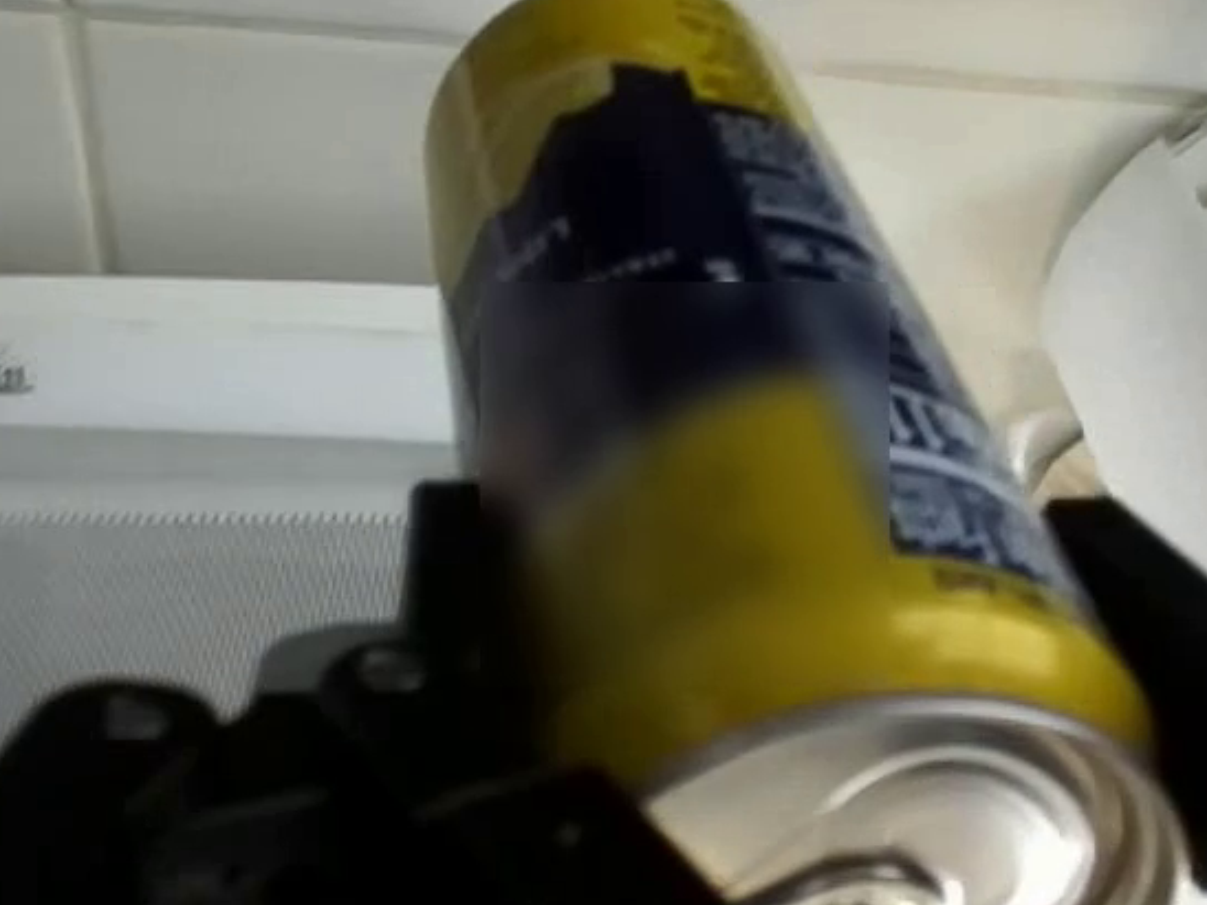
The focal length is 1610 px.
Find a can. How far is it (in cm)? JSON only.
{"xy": [827, 666], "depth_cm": 12.3}
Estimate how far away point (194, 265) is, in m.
0.450
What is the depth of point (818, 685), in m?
0.123
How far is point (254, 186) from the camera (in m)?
0.431
